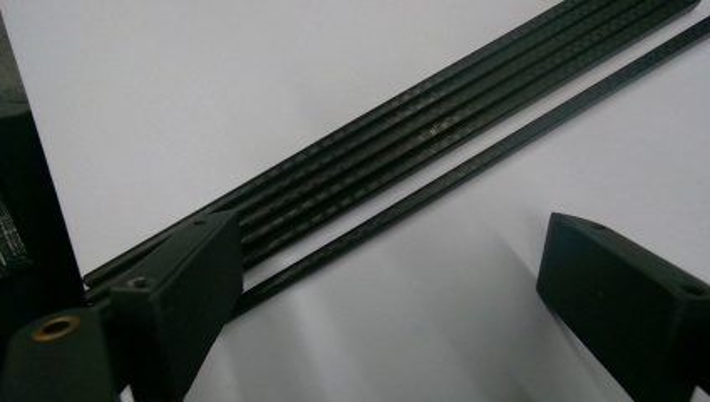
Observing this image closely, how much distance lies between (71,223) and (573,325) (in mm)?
142

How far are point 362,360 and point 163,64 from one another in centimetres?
13.2

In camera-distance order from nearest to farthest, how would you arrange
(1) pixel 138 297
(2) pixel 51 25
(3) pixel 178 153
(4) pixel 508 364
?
(1) pixel 138 297
(4) pixel 508 364
(3) pixel 178 153
(2) pixel 51 25

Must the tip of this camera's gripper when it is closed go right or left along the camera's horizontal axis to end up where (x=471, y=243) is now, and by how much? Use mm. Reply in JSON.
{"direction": "right", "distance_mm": 26}

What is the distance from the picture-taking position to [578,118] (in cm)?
12.6

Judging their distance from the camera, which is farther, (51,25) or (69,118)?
(51,25)

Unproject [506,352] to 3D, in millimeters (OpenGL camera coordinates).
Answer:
(40, -40, -95)

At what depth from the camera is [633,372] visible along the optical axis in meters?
0.064

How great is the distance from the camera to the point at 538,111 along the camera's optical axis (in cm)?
12.8

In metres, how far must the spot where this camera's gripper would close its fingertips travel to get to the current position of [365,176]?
0.015

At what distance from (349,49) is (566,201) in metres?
0.096

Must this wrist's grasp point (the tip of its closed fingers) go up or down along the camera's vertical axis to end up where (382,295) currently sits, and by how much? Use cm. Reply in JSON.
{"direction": "down", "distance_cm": 2.0}

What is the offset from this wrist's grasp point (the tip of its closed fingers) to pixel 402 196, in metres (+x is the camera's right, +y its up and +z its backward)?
(0.006, 0.008, -0.002)

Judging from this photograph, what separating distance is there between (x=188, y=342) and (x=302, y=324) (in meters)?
0.040

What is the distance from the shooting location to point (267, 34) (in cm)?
14.9

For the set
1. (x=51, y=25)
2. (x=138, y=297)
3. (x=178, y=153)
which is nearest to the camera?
(x=138, y=297)

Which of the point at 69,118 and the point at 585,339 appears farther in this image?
the point at 69,118

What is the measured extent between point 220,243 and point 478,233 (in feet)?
0.238

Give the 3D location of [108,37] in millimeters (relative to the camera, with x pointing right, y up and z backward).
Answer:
(-103, 68, -151)

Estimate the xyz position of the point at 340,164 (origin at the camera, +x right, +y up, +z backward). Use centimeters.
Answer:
(-0.4, 1.1, -11.6)

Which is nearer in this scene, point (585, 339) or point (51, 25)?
point (585, 339)

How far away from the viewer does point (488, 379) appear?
0.092 metres

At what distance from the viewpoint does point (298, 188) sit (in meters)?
0.113

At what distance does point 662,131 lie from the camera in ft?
0.402

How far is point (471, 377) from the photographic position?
0.303 ft

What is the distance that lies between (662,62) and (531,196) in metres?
0.081

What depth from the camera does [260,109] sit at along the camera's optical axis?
131 millimetres
